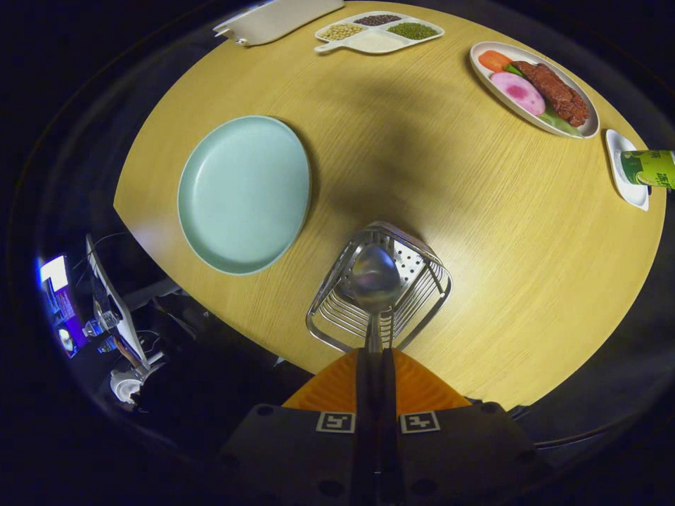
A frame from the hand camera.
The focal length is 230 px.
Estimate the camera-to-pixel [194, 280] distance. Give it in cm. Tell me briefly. Around 33.8 centimeters.
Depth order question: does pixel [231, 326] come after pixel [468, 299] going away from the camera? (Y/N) Y
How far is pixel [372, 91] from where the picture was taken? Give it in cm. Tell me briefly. 20.2 centimeters.
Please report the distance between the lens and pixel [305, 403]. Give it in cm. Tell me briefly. Close to 7.8 centimeters.
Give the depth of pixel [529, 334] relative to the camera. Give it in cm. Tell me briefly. It's roughly 20.6 centimeters from the lens.
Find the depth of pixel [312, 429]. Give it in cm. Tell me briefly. About 5.4 centimeters.
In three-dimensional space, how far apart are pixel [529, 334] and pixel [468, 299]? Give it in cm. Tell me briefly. Roughly 12.2 centimeters in a straight line.
